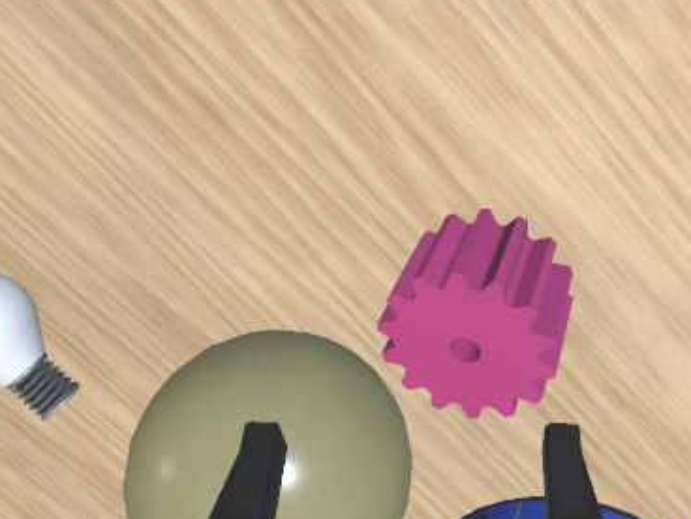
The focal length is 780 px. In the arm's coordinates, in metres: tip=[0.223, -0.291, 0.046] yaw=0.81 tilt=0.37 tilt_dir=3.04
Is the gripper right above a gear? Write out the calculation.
Gear: at (479, 311)
Going straight down, the gripper lands at: (448, 348)
Offset right in the image ≈ 0.006 m
Offset up in the image ≈ 0.010 m
Image right, in the arm's axes = (cos(yaw), sin(yaw)) = (cos(0.81), sin(0.81)) = (0.689, 0.724)
Image up, in the arm's axes = (-sin(yaw), cos(yaw)) = (-0.724, 0.689)
Move = offset right × image right + offset up × image up = 0.006 × (0.689, 0.724) + 0.010 × (-0.724, 0.689) = (-0.003, 0.011) m
Target = tip + move = (0.223, -0.291) + (-0.003, 0.011) = (0.220, -0.280) m
Distance to move = √((-0.003)² + 0.011²) = 0.011 m
Lined up (within 0.02 m)? 0.011 < 0.02, so yes
